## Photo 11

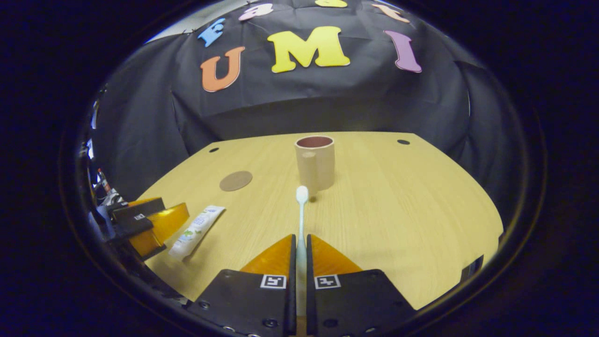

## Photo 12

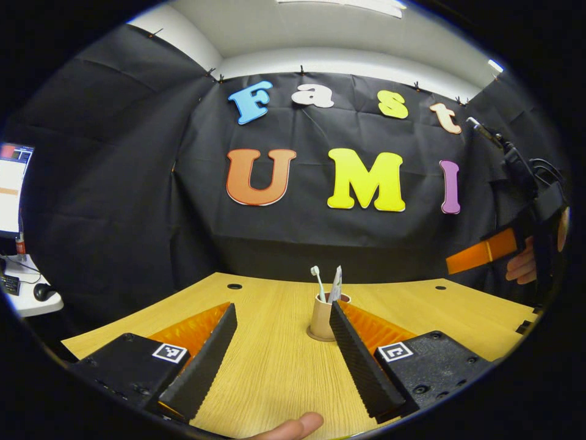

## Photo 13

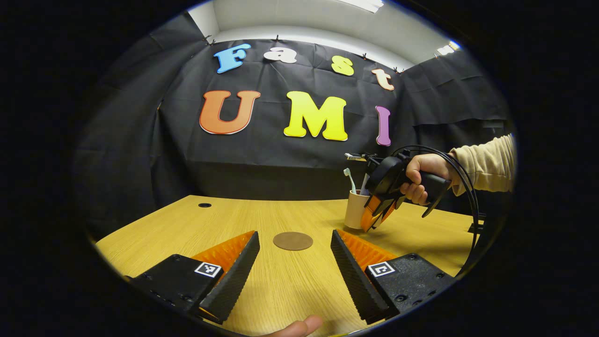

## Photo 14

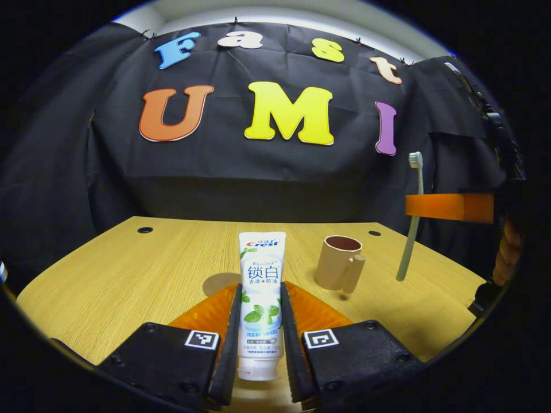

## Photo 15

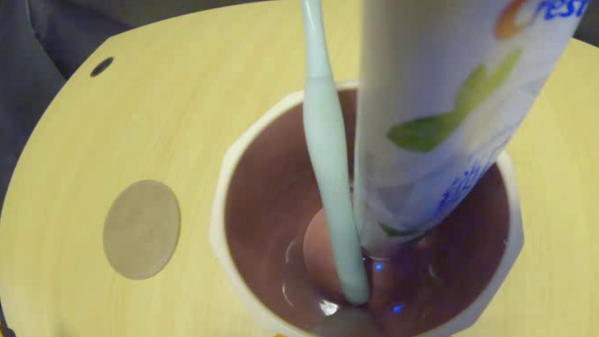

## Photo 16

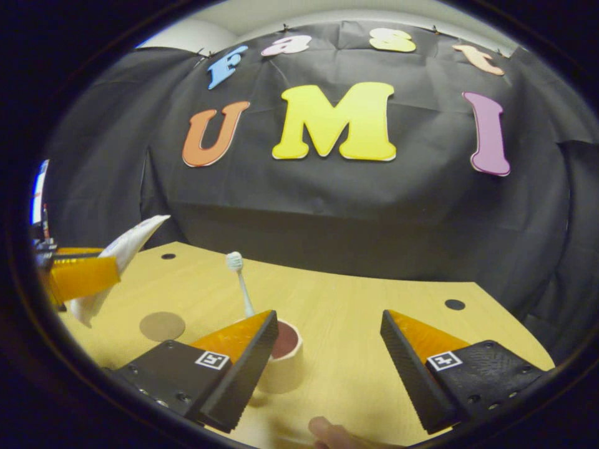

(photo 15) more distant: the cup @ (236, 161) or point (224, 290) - point (224, 290)
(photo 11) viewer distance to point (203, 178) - 40.3 centimeters
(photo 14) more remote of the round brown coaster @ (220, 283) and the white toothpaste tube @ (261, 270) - the round brown coaster
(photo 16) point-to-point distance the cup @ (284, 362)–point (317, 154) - 54.0 centimeters
